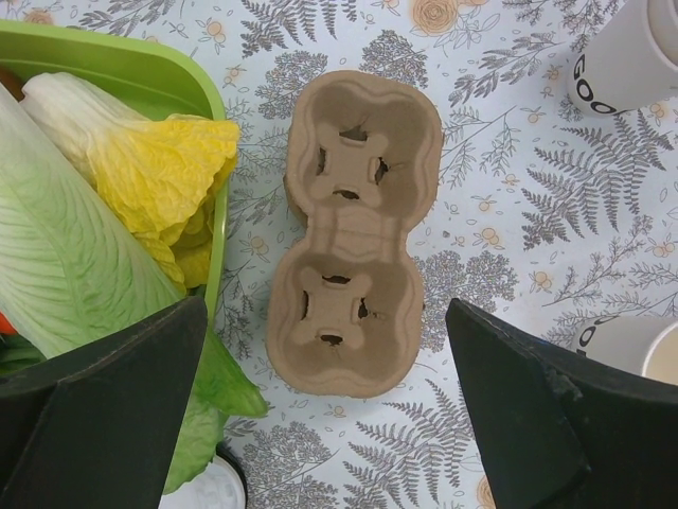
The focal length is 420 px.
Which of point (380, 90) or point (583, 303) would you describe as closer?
point (380, 90)

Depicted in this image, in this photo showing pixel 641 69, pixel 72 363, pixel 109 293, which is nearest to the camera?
pixel 72 363

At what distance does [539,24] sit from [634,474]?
0.41 metres

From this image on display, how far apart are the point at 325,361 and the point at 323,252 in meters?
0.08

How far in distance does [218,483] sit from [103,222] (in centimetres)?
23.3

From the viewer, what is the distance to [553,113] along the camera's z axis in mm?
361

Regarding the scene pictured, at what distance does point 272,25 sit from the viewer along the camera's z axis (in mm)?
365

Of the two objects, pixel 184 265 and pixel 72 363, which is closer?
pixel 72 363

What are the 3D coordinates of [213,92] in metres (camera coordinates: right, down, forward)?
(-0.081, -0.115, 0.287)

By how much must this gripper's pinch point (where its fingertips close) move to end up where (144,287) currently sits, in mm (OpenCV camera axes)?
(-108, -1, 94)

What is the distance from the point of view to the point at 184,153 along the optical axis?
24.2 cm

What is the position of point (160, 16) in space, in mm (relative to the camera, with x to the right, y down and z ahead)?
(-152, -216, 368)

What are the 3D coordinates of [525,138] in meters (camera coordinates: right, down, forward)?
(0.171, -0.105, 0.361)

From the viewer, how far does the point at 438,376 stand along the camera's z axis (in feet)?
1.20

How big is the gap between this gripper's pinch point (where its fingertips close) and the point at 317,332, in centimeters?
16.8

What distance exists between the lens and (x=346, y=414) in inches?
14.42

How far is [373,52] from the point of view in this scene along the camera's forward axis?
0.36m

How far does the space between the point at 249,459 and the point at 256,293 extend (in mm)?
149

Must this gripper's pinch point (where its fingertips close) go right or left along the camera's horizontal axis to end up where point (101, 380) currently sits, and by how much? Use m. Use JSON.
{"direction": "left", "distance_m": 0.045}

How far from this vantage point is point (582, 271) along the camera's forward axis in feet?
1.18

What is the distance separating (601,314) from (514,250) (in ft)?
0.31

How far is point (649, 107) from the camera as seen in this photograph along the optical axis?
14.12 inches

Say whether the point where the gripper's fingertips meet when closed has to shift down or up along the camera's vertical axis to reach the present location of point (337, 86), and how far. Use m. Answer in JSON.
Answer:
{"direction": "up", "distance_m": 0.130}

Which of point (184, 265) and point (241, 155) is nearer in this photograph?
point (184, 265)

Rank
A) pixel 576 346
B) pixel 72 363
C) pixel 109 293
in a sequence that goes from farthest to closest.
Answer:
pixel 576 346 → pixel 109 293 → pixel 72 363

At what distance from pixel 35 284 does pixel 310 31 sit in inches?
11.60

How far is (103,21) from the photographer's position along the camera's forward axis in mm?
369
